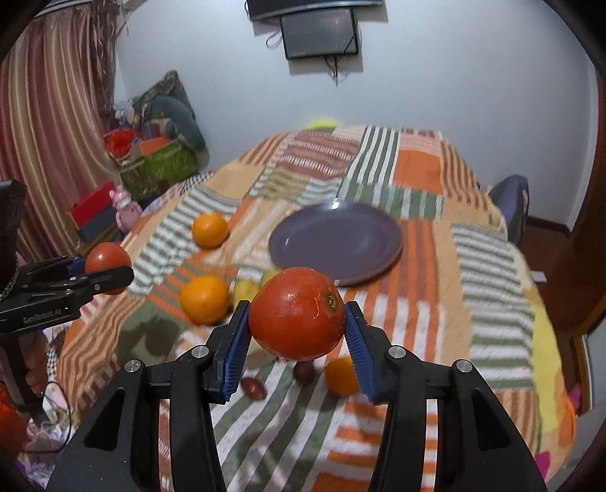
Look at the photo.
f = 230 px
> Determine the distance from pixel [322, 97] to the empty purple plate at [335, 242]. Give it in mm. No need to be exact. Format: JSON
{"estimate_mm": 1165}
